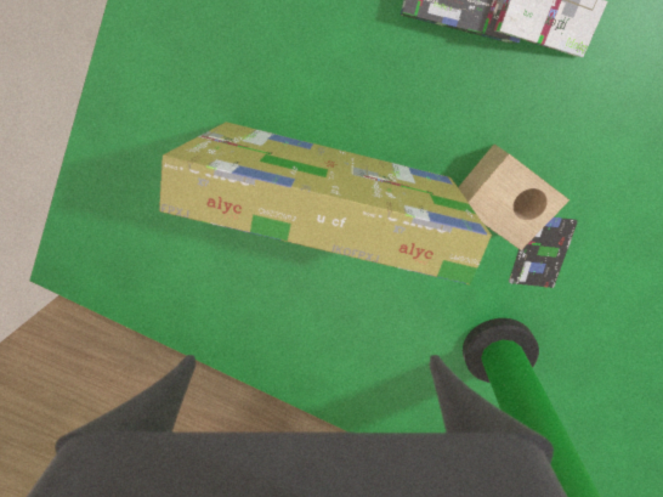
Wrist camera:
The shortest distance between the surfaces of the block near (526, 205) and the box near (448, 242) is 0.9 cm.
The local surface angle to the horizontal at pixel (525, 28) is 24°.
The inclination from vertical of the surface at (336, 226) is 90°.
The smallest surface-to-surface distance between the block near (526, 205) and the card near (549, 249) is 0.7 cm.
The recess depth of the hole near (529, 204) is 3.7 cm.
